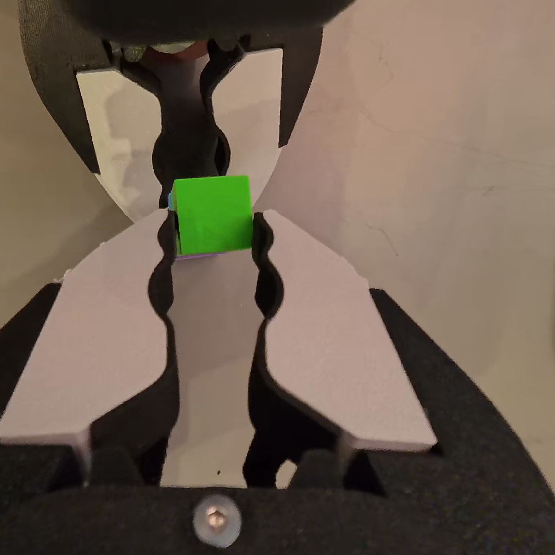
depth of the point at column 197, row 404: 20.7 cm
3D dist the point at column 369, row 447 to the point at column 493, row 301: 21.2 cm
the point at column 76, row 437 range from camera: 5.9 cm
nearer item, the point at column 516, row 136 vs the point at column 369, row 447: the point at column 369, row 447
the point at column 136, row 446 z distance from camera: 7.0 cm
